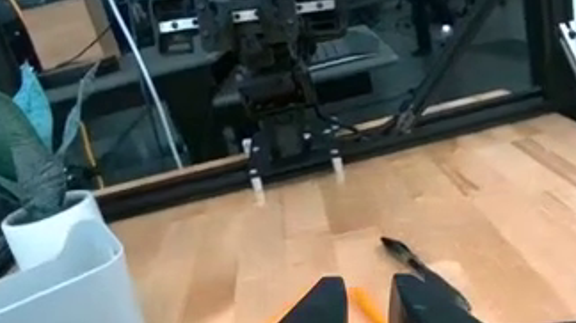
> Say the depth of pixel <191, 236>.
0.647 m
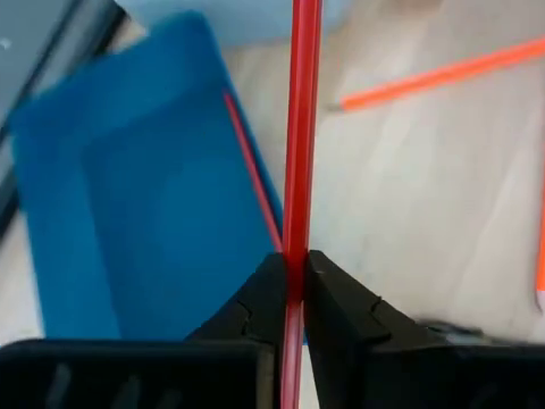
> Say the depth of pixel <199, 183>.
0.314 m
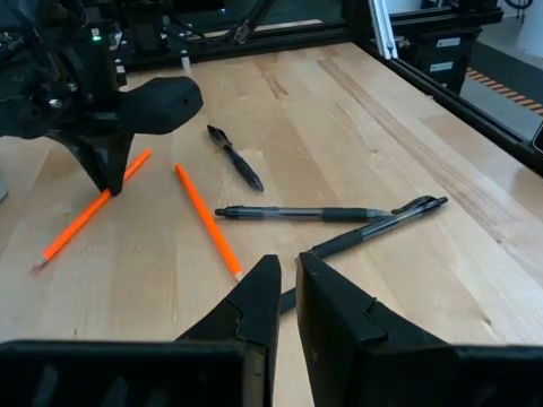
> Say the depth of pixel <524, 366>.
0.035 m
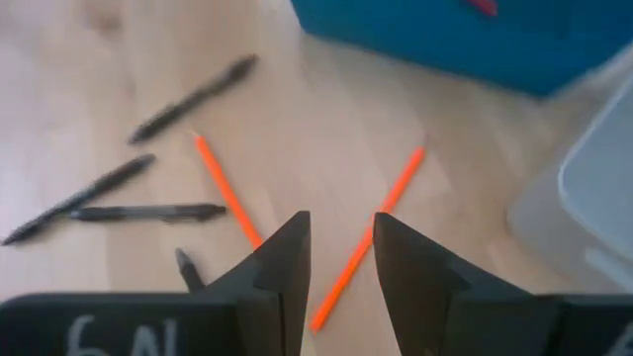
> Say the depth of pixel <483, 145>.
0.260 m
